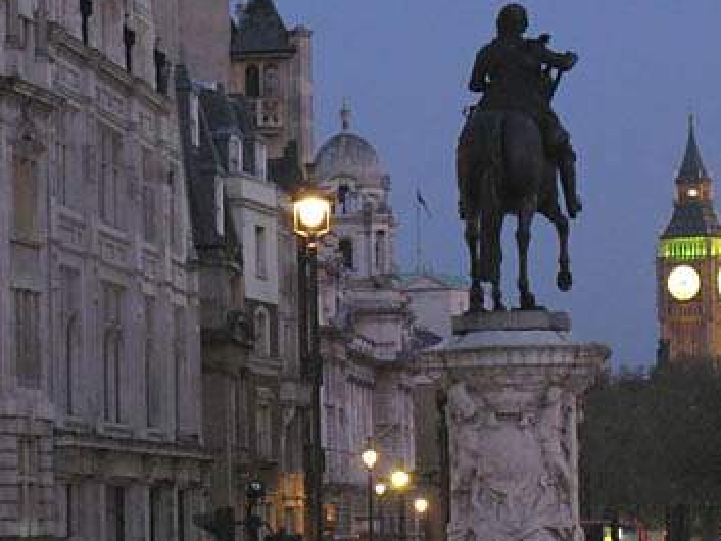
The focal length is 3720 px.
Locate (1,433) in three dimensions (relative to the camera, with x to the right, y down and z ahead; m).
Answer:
(-6.98, 3.17, 72.14)

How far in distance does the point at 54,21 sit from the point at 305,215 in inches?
1129

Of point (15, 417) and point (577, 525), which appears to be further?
point (15, 417)

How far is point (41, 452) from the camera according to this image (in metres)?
74.9

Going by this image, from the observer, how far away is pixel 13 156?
7380 cm

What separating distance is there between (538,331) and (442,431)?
5.49 m

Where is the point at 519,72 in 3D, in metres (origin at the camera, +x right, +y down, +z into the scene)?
(1.37, -1.71, 32.06)

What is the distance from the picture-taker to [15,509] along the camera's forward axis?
72.2 meters

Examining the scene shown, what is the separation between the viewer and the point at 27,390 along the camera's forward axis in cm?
7428

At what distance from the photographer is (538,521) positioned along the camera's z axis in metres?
30.7

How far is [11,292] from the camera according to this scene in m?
73.6

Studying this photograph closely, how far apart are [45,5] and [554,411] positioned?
48.1 metres

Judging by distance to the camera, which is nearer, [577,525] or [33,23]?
[577,525]

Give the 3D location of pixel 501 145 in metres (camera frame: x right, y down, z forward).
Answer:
(1.21, -1.07, 31.83)

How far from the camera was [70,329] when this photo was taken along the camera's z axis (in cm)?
7973

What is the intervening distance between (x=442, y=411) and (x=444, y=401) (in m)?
0.26

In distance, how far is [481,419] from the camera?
30788 millimetres

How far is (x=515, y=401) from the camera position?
101 feet

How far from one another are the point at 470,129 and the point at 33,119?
43658mm

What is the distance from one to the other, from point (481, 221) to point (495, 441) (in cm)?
212
